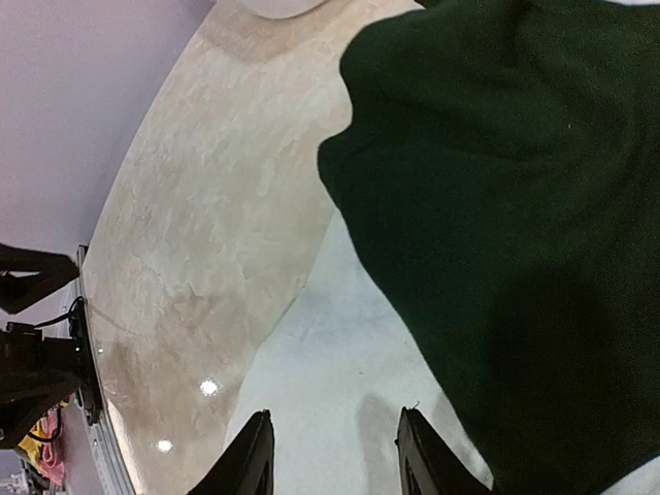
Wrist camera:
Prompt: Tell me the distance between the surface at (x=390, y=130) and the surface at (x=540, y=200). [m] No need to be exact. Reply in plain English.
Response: The distance separating the surface at (x=390, y=130) and the surface at (x=540, y=200) is roughly 0.07m.

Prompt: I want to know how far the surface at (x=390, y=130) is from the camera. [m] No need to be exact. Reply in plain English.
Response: The distance between the lens and the surface at (x=390, y=130) is 0.15m.

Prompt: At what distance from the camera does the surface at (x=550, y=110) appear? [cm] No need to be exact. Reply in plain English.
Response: The z-distance from the camera to the surface at (x=550, y=110) is 11cm.

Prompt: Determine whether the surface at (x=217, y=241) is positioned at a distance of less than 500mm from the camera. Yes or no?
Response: Yes

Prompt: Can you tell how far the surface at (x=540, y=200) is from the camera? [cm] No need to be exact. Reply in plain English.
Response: In camera coordinates, the surface at (x=540, y=200) has a depth of 11cm.

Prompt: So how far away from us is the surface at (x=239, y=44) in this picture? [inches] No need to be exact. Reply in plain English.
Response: Relative to the camera, the surface at (x=239, y=44) sits at a depth of 11in.

